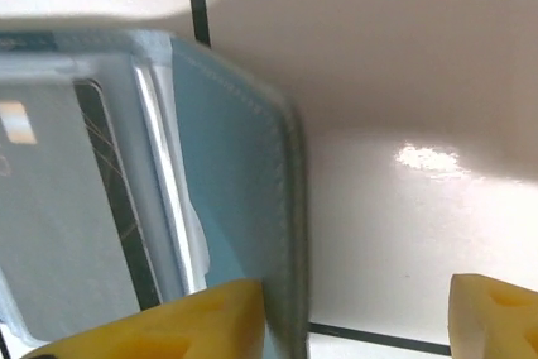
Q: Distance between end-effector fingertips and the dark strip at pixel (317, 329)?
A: Approx. 2.5 inches
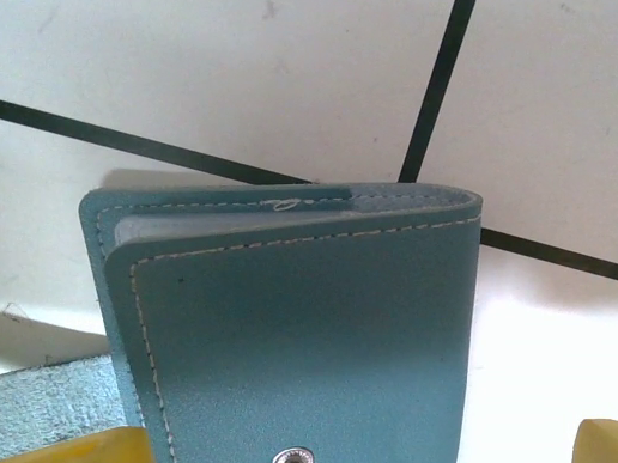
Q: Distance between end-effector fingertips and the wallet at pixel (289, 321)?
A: Approx. 1.2 inches
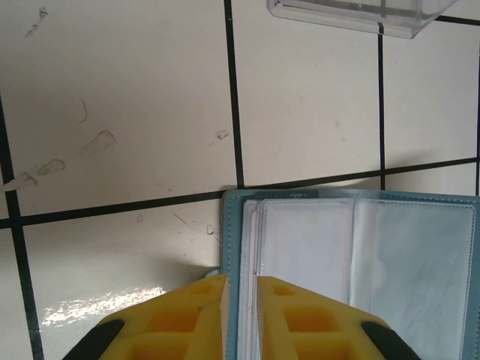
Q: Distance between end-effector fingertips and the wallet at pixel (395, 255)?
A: Approx. 4.9 inches
